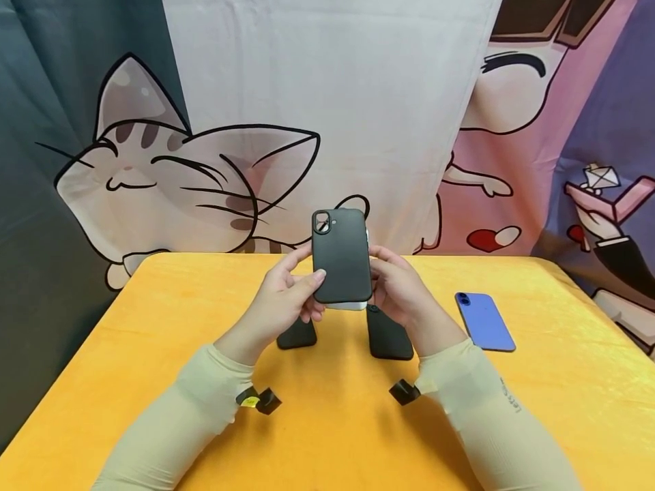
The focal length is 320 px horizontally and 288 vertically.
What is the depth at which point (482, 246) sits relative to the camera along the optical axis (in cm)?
81.4

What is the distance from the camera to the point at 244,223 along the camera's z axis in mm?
746

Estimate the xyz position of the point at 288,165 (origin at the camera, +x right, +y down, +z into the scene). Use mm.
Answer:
(-82, -183, 650)

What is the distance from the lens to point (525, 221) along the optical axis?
2.567 feet

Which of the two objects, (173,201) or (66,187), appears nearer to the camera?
(66,187)

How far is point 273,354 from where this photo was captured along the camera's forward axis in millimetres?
565

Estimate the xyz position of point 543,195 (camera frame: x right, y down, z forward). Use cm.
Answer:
(43.6, -11.4, 70.1)

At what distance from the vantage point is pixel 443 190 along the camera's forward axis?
71.0 centimetres

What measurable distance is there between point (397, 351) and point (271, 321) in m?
0.28

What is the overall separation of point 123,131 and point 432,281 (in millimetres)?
742

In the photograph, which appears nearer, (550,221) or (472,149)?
(472,149)

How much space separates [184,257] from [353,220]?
1.762 feet

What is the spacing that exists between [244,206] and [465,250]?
21.70 inches

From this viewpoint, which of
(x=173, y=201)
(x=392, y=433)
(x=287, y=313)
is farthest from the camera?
(x=173, y=201)

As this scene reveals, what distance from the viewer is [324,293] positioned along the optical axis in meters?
0.40

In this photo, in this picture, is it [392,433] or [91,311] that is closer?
[392,433]

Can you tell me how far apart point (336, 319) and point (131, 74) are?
632 mm

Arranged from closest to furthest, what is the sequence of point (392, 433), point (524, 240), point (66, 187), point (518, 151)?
point (392, 433) < point (66, 187) < point (518, 151) < point (524, 240)

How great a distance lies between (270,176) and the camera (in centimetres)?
66.7

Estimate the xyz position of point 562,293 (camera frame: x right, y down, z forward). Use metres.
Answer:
(0.487, 0.111, 0.722)

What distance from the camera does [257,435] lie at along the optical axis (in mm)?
446

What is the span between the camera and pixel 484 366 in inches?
15.53

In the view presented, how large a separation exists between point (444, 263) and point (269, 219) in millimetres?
438
